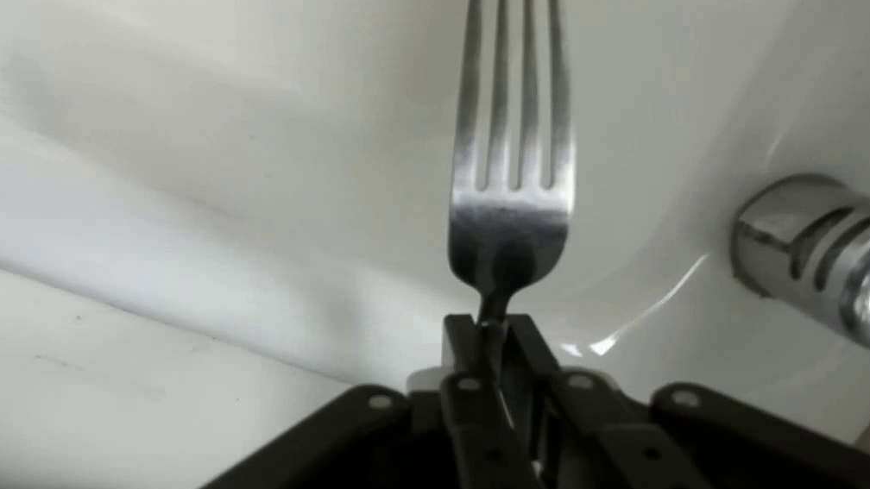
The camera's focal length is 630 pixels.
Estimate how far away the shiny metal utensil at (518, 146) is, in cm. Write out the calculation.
Physical span ≈ 2.5 cm
Edge pixels: (454, 143), (573, 149)
Span in pixels = √((573 - 454)² + (149 - 143)²) = 119 px
Distance = focal length × physical span / span in pixels = 630 × 2.5 / 119 = 13.2 cm
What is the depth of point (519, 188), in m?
0.14
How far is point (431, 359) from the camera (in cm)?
23.6
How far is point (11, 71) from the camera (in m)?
0.20
